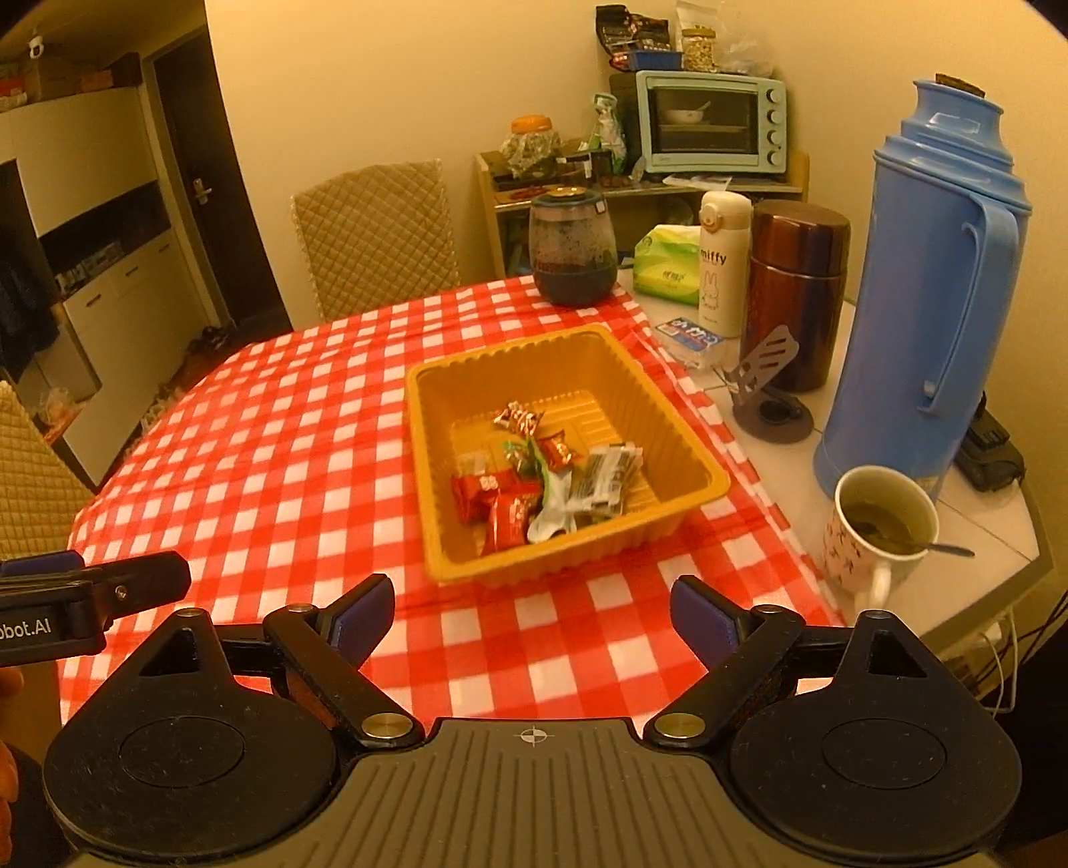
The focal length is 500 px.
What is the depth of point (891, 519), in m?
0.314
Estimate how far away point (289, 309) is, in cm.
152.5
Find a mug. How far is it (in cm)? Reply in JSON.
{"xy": [854, 561], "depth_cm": 28.1}
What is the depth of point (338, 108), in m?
1.130
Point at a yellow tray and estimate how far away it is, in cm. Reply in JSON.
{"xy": [576, 374], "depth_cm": 53.0}
